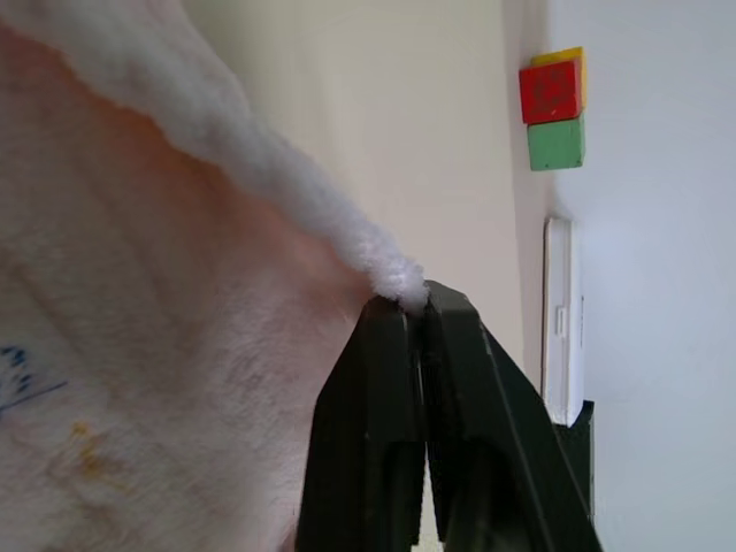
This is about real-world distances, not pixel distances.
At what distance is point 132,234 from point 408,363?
4.9 cm

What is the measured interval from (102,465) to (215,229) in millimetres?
45

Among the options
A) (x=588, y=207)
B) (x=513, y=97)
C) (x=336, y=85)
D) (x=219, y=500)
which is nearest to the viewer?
(x=219, y=500)

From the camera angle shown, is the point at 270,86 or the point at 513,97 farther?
the point at 513,97

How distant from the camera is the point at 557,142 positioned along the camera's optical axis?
36.7cm

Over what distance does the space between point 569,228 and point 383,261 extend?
1.374ft

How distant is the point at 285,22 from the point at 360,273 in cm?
7.8

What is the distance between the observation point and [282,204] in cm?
7.7

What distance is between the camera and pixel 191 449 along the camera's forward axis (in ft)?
0.29

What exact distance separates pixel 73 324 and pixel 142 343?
0.01 m

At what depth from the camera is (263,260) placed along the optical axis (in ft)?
0.29

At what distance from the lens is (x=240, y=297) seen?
89 mm

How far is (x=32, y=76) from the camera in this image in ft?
0.21

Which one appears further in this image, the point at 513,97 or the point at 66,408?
the point at 513,97

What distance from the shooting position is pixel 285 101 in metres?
0.12

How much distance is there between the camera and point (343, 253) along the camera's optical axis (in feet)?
0.27

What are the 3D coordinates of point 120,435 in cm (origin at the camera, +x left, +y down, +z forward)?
(4.2, 2.8, 7.8)

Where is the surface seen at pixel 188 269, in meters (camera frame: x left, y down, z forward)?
(0.031, -0.001, 0.081)

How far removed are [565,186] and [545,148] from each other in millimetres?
146

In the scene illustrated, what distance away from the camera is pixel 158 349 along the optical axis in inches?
3.16

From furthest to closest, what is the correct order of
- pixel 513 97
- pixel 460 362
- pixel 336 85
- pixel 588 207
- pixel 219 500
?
pixel 588 207 > pixel 513 97 > pixel 336 85 > pixel 219 500 > pixel 460 362

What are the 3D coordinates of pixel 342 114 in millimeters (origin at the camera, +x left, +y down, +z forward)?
(7, -51, 144)

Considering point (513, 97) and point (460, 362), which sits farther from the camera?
point (513, 97)
